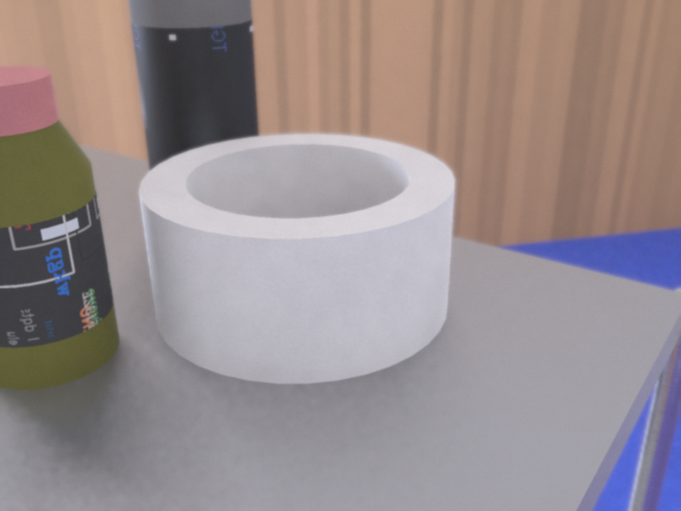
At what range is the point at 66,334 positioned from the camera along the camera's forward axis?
0.706ft

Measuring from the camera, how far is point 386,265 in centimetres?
21.1

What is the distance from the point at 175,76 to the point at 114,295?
89mm

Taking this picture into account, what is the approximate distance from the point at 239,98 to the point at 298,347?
0.13 m

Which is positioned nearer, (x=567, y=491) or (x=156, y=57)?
(x=567, y=491)

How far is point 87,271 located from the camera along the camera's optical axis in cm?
21.5

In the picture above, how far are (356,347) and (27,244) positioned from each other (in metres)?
0.10

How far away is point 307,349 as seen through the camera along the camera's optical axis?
214 millimetres

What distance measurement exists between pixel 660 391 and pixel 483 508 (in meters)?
0.14

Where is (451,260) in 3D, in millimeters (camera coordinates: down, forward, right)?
(2, 297, 46)

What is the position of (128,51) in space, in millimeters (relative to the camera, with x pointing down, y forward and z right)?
(-890, 3162, -923)

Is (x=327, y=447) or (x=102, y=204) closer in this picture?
(x=327, y=447)

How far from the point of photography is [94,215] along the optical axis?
0.22 metres

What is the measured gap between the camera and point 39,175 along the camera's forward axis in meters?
0.20

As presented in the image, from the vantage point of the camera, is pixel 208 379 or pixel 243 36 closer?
pixel 208 379

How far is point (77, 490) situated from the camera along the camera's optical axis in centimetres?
17.9

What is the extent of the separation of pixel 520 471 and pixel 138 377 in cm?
11.6

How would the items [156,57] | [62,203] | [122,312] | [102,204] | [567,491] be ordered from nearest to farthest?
1. [567,491]
2. [62,203]
3. [122,312]
4. [156,57]
5. [102,204]

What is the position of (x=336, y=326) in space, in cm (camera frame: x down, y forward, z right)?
(2.1, 21.3, -0.1)

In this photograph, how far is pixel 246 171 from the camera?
0.914 ft

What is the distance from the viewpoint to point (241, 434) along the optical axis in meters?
0.20

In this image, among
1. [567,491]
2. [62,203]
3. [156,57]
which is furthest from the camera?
[156,57]
